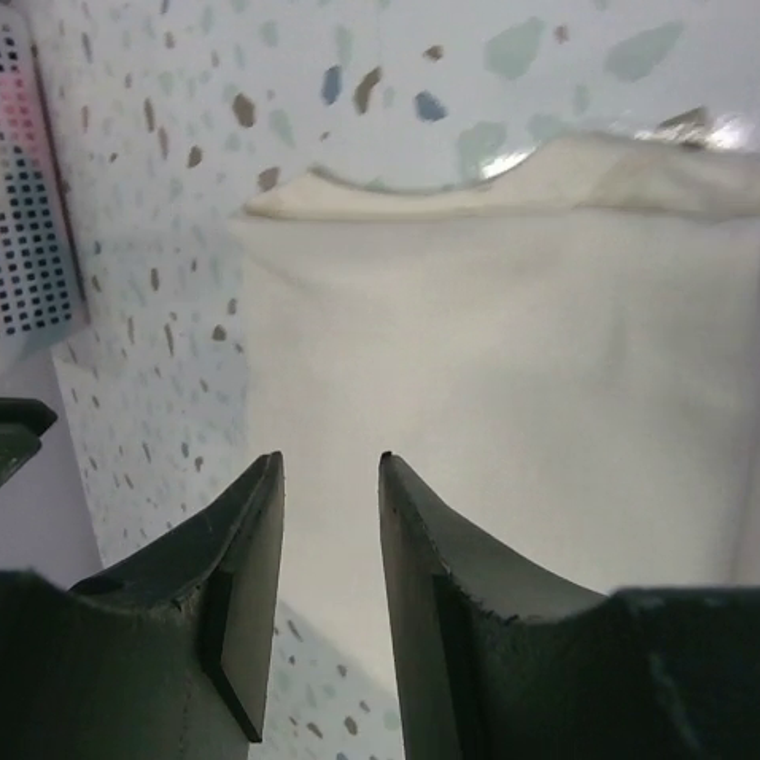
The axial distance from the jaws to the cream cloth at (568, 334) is 7 cm.
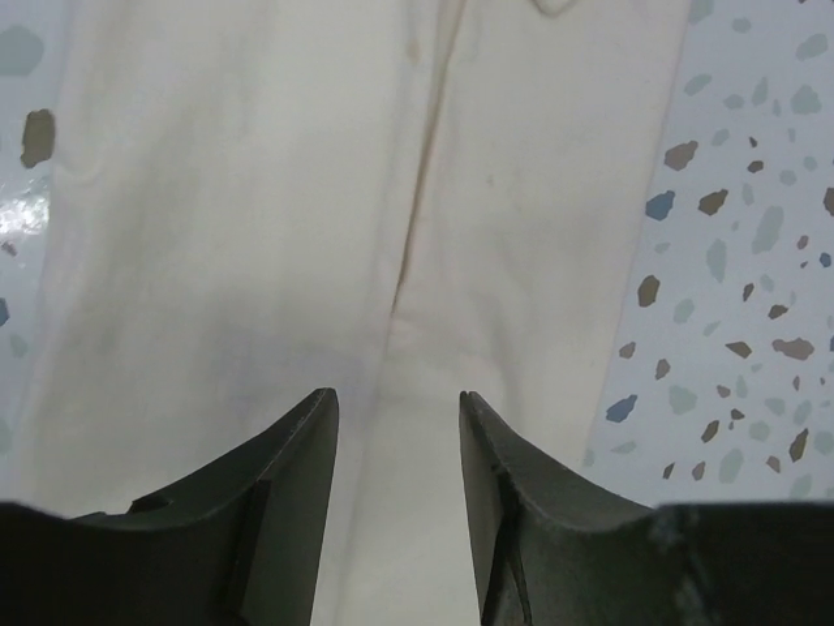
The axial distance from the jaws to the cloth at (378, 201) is 9 cm.
